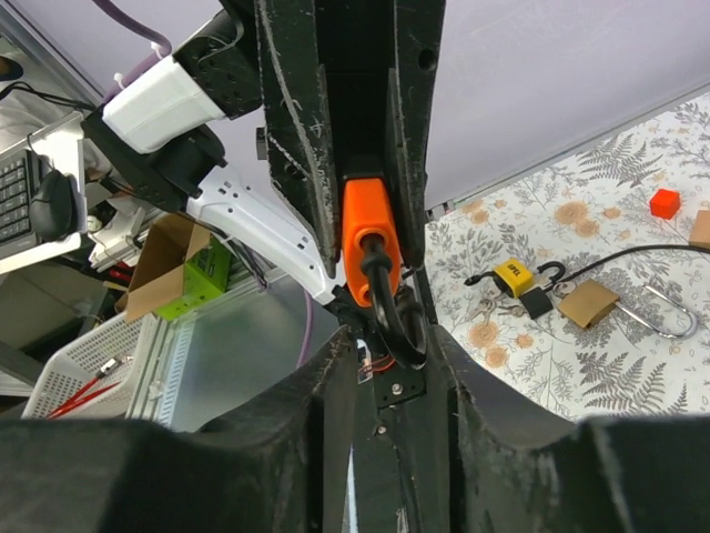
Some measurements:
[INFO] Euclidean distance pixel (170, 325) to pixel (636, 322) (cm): 87
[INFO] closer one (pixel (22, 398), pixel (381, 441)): pixel (381, 441)
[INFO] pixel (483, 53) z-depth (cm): 72
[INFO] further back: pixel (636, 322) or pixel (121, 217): pixel (121, 217)
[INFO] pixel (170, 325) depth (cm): 103
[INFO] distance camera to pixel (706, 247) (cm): 51
